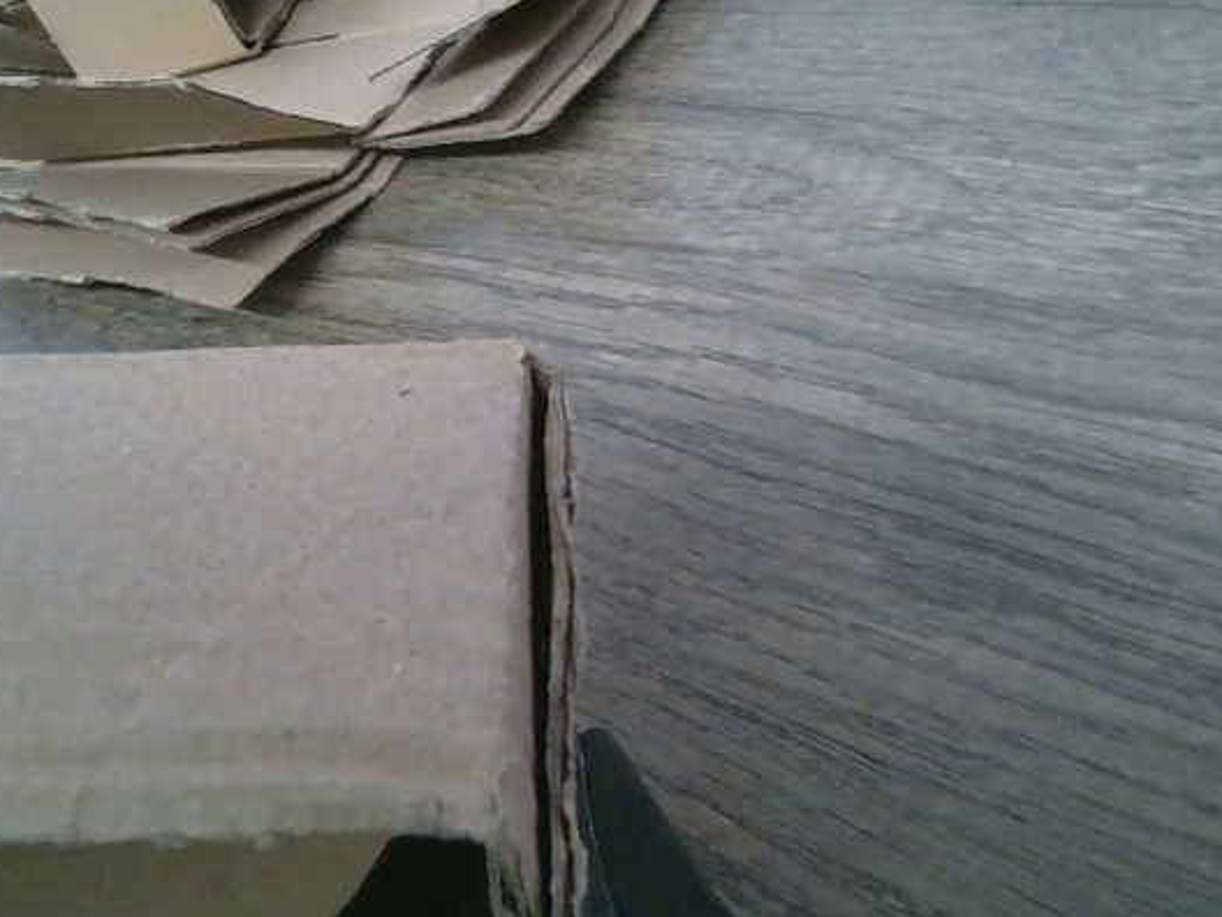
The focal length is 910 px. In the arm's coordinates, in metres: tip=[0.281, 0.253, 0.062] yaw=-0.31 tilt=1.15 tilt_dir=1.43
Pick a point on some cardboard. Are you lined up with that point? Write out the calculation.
Cardboard: pixel (230, 600)
Where the gripper would land, going straight down: (653, 893)
Offset right in the picture ~ -0.018 m
Offset up in the picture ~ 0.008 m
Picture right, in the arm's axes = (cos(yaw), sin(yaw)) = (cos(-0.31), sin(-0.31)) = (0.952, -0.305)
Picture up, in the arm's axes = (-sin(yaw), cos(yaw)) = (0.305, 0.952)
Move = offset right * picture right + offset up * picture up = -0.018 * (0.952, -0.305) + 0.008 * (0.305, 0.952) = (-0.015, 0.013) m
Target = tip + move = (0.281, 0.253) + (-0.015, 0.013) = (0.266, 0.266) m
Length of the move = sqrt((-0.015)**2 + 0.013**2) = 0.01985 m
Lined up (within 0.02 m)? 0.01985 < 0.02, so yes
